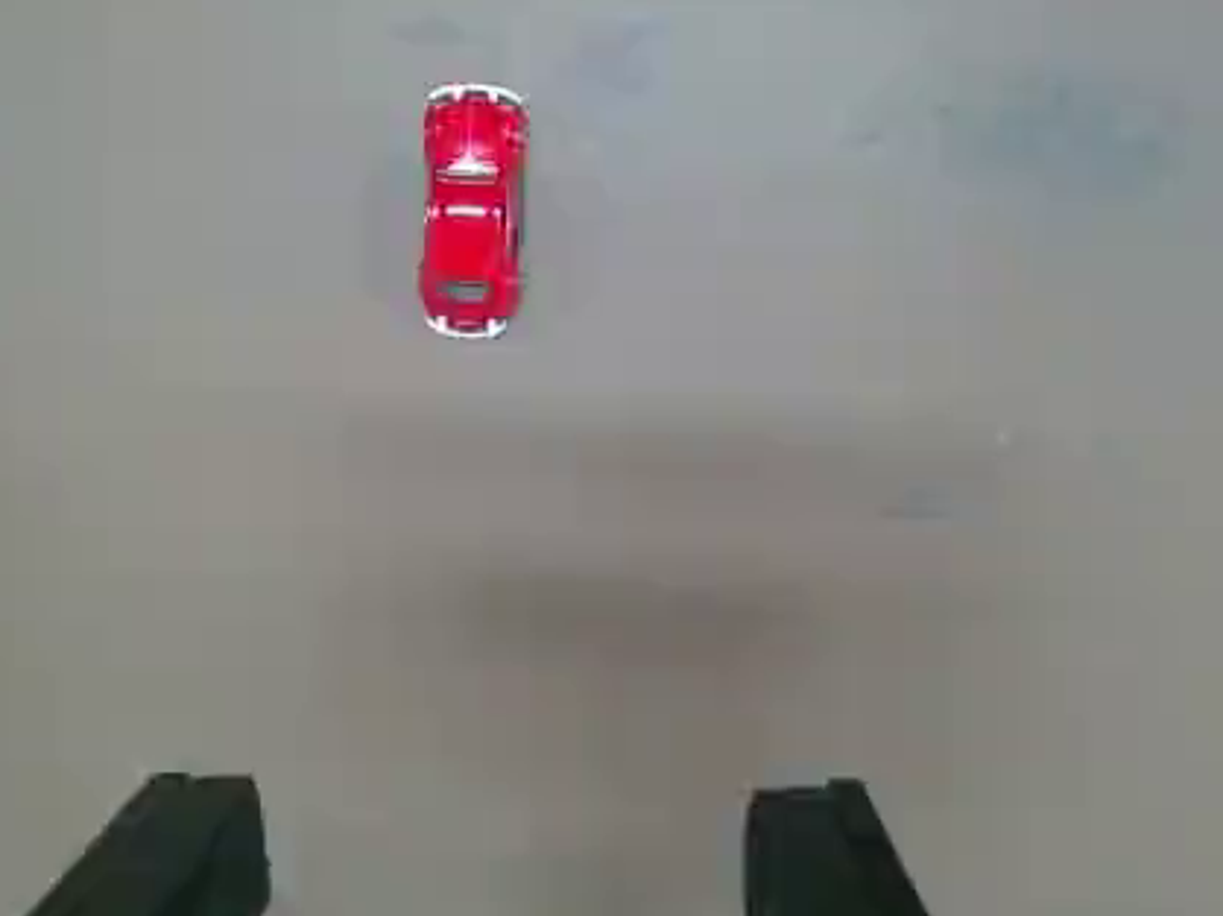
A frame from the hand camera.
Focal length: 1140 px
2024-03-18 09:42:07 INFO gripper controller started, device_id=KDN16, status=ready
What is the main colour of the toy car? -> Bright red
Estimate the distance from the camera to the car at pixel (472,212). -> 51 cm
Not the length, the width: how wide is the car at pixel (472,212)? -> 4 cm
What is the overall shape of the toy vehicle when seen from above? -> It is a long rectangle with rounded ends.
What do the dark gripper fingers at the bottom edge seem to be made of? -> Plastic or rubber
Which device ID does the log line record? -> The log line records the device ID KDN16.
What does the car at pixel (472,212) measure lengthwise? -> 12 cm
